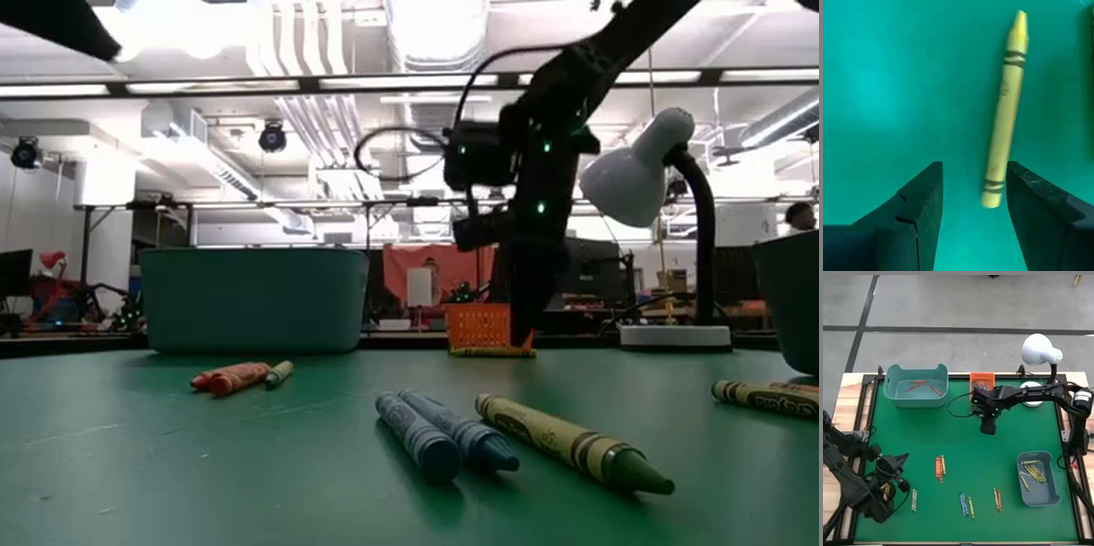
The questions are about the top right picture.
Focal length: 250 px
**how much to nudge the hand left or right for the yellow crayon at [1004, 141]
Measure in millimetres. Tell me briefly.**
12 millimeters right.

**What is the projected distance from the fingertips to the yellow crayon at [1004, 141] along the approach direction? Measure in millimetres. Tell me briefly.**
12 millimeters.

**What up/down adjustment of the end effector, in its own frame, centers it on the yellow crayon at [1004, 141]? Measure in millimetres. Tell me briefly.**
Moving 11 millimeters up aligns it.

